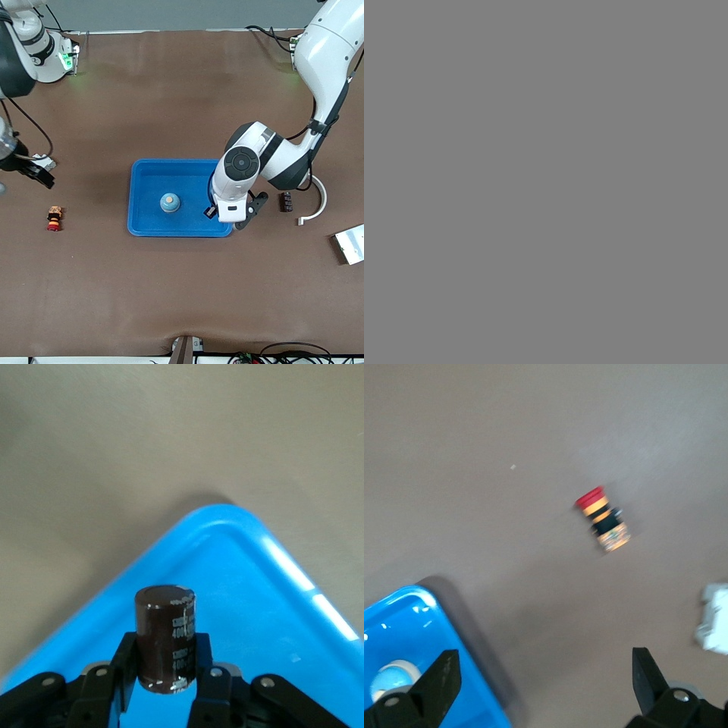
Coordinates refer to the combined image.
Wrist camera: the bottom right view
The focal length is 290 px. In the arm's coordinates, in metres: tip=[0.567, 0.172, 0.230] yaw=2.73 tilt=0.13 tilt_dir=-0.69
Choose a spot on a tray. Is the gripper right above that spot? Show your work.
Tray: at (366, 645)
Going straight down, the gripper lands at: (576, 577)
Error right in the picture: about -0.315 m
Error up in the picture: about -0.103 m
Picture right, in the arm's axes = (cos(yaw), sin(yaw)) = (cos(2.73), sin(2.73)) = (-0.916, 0.400)
Picture up, in the arm's axes = (-sin(yaw), cos(yaw)) = (-0.400, -0.916)
Move = error right * picture right + error up * picture up = -0.315 * (-0.916, 0.400) + (-0.103) * (-0.400, -0.916) = (0.330, -0.032) m
Target = tip + move = (0.567, 0.172) + (0.330, -0.032) = (0.897, 0.140) m
Distance to move = sqrt(0.330^2 + (-0.032)^2) = 0.332 m
Lined up (within 0.02 m)? 0.332 >= 0.02, so no
